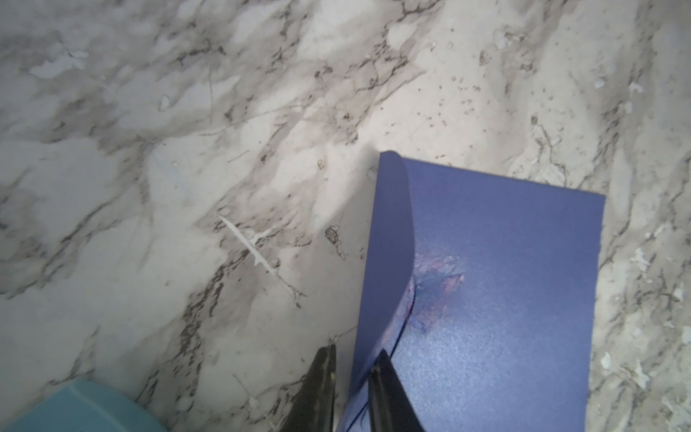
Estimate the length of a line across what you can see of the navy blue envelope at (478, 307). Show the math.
Actual span ≈ 10.2 cm
Endpoints: (362, 290), (592, 325)
Apparent span = √((592 − 362)² + (325 − 290)²) = 233 px
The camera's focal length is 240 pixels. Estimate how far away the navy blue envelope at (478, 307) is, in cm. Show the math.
Distance from the camera = focal length × actual span / apparent span = 240 × 10.2 / 233 = 10.5 cm
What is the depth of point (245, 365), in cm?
9.8
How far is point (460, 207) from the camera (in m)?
0.102
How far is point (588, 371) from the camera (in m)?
0.104
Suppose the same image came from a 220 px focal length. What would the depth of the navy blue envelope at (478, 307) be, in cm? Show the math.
Distance from the camera = focal length × actual span / apparent span = 220 × 10.2 / 233 = 9.6 cm
